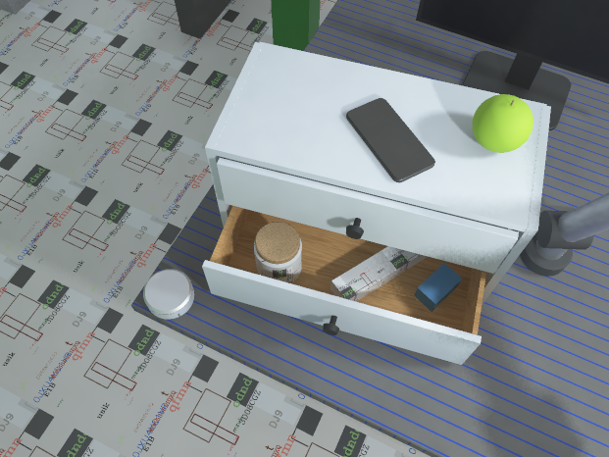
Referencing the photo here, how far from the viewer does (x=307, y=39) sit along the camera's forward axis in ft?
7.109

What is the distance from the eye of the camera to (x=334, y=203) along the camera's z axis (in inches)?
33.36

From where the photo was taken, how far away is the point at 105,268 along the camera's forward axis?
1.911 meters

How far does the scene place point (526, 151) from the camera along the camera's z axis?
2.768 feet

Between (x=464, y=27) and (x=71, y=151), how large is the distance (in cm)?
155.7

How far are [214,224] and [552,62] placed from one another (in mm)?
765

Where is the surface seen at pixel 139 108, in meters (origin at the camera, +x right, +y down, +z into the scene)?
(-0.657, -0.479, 2.258)

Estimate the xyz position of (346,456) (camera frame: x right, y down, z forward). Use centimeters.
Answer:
(12.1, 65.3, 162.6)

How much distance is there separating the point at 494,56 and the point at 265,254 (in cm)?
77.1

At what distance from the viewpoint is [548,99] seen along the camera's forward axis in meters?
1.248

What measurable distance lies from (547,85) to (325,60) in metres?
0.612

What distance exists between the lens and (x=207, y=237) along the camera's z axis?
42.54 inches

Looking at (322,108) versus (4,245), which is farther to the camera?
(4,245)

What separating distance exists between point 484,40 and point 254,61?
1.805 feet

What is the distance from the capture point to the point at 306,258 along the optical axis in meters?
1.042

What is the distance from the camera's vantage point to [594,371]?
96.2 cm

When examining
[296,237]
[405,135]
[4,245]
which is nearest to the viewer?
[405,135]

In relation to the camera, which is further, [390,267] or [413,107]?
[390,267]

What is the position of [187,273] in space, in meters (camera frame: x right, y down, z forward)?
(-0.215, 0.082, 1.044)

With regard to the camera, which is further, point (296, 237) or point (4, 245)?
point (4, 245)

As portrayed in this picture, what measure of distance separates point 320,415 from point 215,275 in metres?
0.915

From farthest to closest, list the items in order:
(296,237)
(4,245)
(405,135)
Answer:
1. (4,245)
2. (296,237)
3. (405,135)

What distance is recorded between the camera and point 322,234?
1.067 meters
